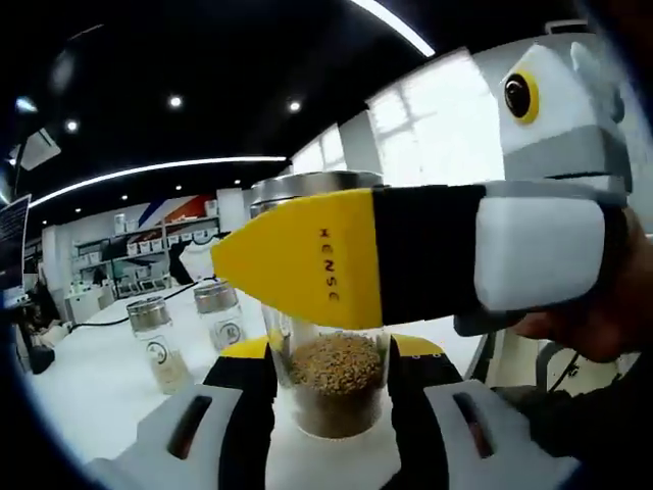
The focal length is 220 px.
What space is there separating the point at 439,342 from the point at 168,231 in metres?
5.277

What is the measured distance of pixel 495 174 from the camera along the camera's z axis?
1.593 metres

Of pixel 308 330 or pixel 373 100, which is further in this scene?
pixel 373 100

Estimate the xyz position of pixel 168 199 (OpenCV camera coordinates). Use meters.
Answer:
(-3.964, -1.052, 3.976)

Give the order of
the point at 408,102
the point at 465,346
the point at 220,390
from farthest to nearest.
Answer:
the point at 408,102 > the point at 465,346 > the point at 220,390

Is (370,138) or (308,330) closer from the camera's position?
(308,330)

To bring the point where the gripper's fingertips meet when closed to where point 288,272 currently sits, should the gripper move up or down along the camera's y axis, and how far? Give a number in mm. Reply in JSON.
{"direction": "up", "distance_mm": 44}

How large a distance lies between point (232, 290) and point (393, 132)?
278.9cm

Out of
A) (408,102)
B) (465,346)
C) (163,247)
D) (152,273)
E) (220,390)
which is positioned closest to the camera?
(220,390)

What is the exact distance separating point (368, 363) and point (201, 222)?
17.299 ft

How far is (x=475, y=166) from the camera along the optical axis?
173.7 centimetres

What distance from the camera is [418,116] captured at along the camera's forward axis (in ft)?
6.807

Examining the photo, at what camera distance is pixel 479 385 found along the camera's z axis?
53 mm

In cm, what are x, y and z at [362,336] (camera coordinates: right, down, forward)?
(1.1, 3.6, 7.6)

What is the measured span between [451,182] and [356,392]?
2.405 meters

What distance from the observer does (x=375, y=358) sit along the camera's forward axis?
0.078m

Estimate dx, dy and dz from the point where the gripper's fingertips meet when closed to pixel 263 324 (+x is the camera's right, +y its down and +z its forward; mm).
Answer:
(-104, 73, 176)

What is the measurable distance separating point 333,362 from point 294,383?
2.4cm

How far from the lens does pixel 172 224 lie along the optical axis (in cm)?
386.6

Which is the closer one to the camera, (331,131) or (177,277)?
(177,277)

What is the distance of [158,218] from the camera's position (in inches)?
148.32

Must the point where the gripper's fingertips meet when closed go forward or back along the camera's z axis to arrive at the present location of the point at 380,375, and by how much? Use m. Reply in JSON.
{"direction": "back", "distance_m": 0.045}

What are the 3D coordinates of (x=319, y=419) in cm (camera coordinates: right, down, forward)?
(-0.7, 8.4, 7.8)

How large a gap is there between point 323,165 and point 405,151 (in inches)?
63.77

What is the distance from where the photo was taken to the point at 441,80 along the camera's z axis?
5.564ft

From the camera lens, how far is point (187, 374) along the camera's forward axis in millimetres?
139

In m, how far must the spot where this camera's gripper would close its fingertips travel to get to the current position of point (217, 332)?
0.116
